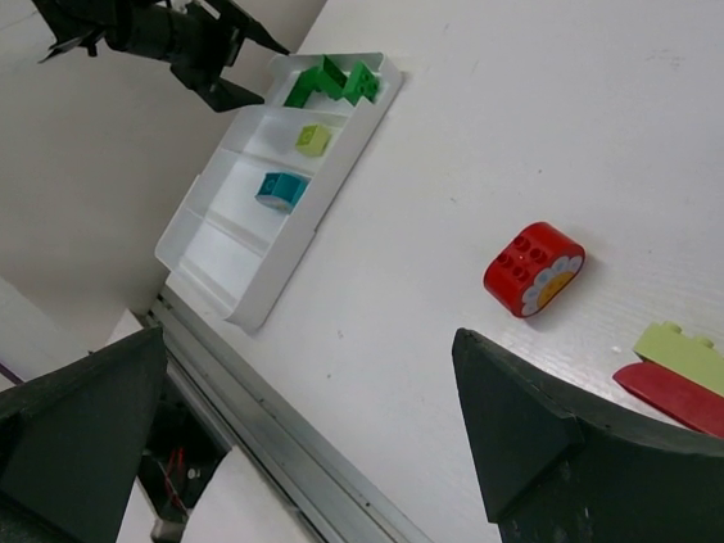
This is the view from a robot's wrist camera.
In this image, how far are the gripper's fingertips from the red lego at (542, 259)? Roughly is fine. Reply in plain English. 230 millimeters in a straight line.
